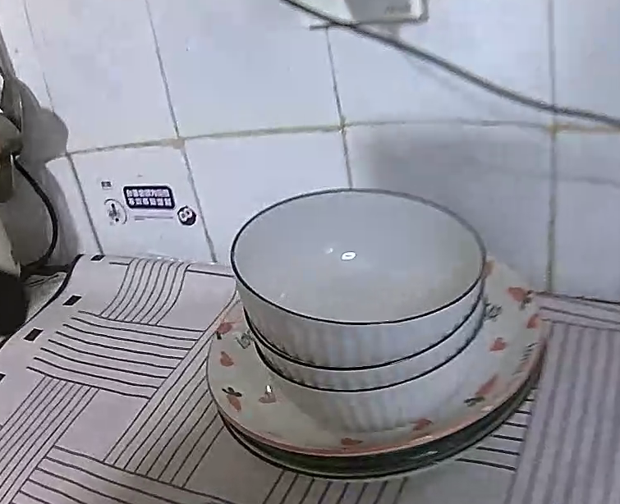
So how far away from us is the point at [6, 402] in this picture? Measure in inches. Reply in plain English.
Estimated at 16.5 inches.

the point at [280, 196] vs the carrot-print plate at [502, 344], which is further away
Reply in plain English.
The point at [280, 196] is the farther one.

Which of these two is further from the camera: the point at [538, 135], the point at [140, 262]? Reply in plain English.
The point at [140, 262] is the farther one.

